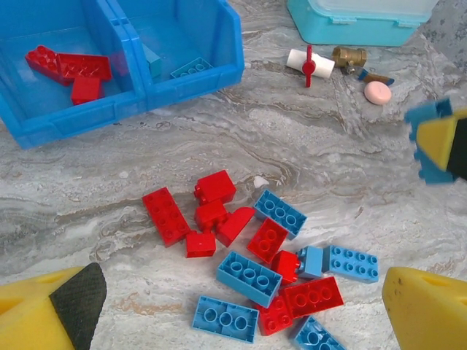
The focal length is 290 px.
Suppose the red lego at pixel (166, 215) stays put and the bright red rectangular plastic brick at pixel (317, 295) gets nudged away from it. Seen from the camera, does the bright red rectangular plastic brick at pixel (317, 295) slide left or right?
right
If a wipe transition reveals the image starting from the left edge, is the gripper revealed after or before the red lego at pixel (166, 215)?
after
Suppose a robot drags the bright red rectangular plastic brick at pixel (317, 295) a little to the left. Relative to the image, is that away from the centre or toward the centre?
toward the centre
